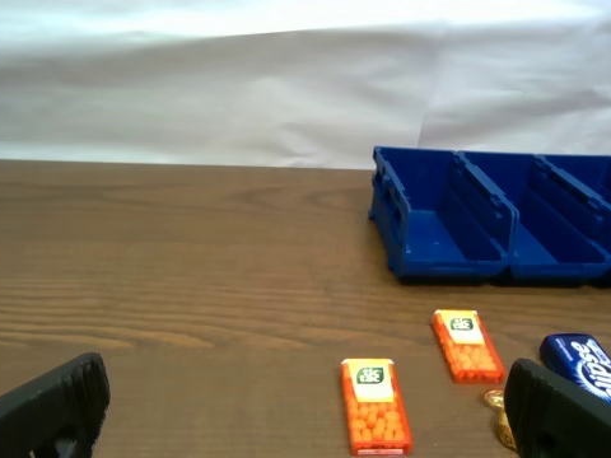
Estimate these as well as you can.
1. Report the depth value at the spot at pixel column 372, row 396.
28 centimetres
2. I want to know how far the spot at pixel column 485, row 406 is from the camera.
29 centimetres
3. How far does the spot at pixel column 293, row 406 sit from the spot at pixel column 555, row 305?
27 centimetres
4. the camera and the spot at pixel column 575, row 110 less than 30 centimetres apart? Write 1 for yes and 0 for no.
0
